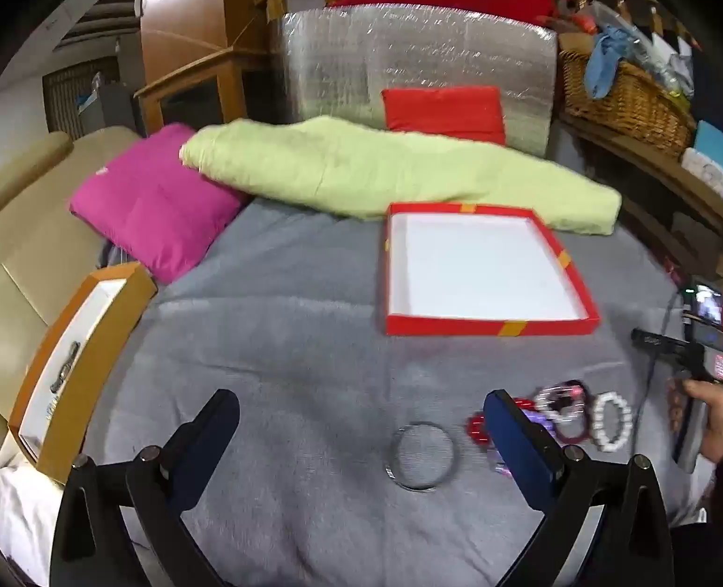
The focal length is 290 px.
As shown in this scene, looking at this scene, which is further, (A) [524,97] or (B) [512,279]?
(A) [524,97]

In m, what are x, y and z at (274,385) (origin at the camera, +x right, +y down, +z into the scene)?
(-0.086, 0.090, 0.263)

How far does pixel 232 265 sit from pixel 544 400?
448mm

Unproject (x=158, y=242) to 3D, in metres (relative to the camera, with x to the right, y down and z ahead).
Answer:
(-0.348, -0.093, 0.400)

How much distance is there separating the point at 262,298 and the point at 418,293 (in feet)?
0.655

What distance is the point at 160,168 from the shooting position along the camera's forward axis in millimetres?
438

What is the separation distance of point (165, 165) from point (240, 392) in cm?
49.4

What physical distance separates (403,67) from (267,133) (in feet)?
2.104

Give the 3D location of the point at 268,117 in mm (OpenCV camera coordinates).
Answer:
(-340, -662, 889)

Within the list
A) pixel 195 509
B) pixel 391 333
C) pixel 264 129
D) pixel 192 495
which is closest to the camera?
pixel 192 495

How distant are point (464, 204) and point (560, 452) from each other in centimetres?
47.1

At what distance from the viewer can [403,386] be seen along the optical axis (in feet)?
0.848

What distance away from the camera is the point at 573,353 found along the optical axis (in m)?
0.263

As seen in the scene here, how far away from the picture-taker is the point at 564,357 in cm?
26.1

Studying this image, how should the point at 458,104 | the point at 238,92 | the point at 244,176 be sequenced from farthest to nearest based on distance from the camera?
the point at 458,104
the point at 238,92
the point at 244,176

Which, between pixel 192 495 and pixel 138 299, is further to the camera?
pixel 138 299

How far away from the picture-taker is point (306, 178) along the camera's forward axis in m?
0.458

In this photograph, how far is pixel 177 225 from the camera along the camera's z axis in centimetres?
42.4

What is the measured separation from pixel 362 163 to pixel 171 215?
359 mm

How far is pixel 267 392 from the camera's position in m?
0.257

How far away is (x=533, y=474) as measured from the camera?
61 millimetres

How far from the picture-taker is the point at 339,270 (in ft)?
1.307

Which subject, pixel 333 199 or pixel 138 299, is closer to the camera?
pixel 138 299
